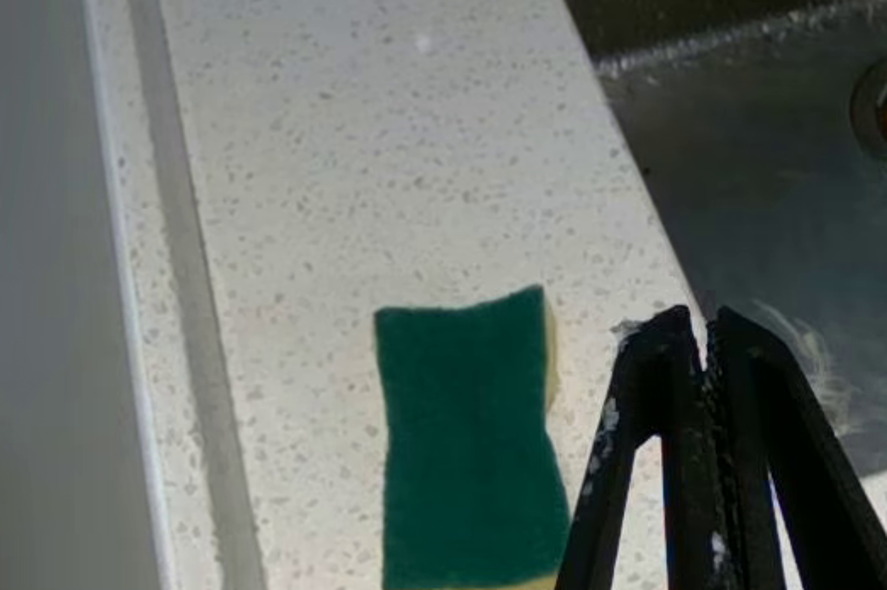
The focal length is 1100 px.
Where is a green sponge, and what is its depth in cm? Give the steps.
Location: (475, 506)
Opposite edges: (389, 452), (552, 446)
Size in pixels = √((552 − 389)² + (452 − 446)²) = 163 px
Actual size ≈ 5.1 cm
Depth = focal length × actual size ÷ size in pixels = 1100 × 5.1 ÷ 163 = 34.4 cm
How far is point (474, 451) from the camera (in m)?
0.337
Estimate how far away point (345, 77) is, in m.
0.419
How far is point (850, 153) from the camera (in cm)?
69.1
